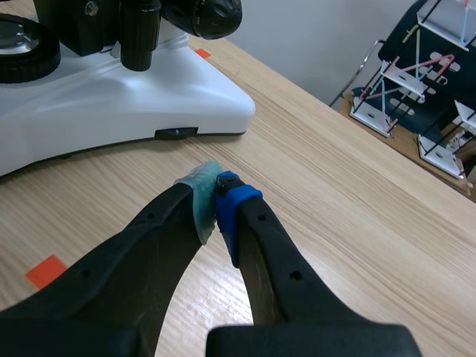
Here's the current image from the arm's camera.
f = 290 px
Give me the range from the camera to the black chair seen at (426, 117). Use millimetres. 1105
